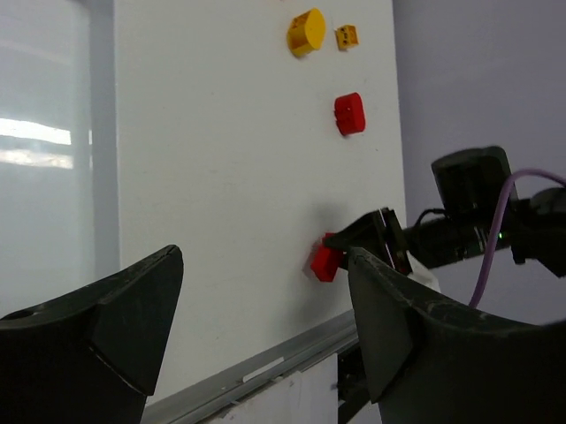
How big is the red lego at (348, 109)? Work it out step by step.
Actual size ~ 5.8 cm
Edges: (346, 96), (352, 132)
Apparent size = sqrt((352 - 346)**2 + (132 - 96)**2) = 36 px
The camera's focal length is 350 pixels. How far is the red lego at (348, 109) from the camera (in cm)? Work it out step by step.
Distance = focal length * actual size / apparent size = 350 * 5.8 / 36 = 56.4 cm
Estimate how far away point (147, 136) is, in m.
0.308
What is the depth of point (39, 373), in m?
0.062
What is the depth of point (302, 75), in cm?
49.3
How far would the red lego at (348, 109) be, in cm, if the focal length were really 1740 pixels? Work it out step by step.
Distance = focal length * actual size / apparent size = 1740 * 5.8 / 36 = 280.3 cm
